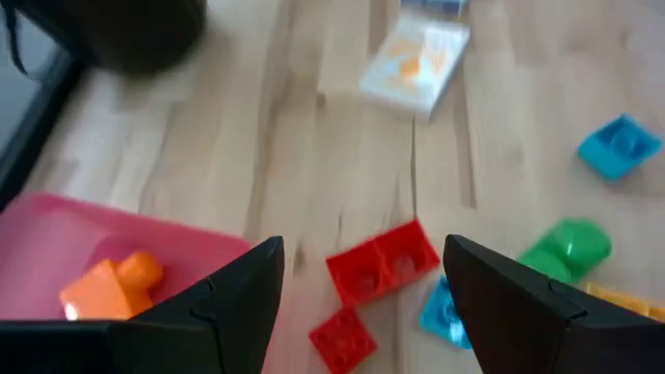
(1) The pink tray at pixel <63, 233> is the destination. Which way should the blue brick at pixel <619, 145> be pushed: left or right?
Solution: Left.
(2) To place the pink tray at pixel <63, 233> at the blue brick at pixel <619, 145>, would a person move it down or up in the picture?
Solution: Up.
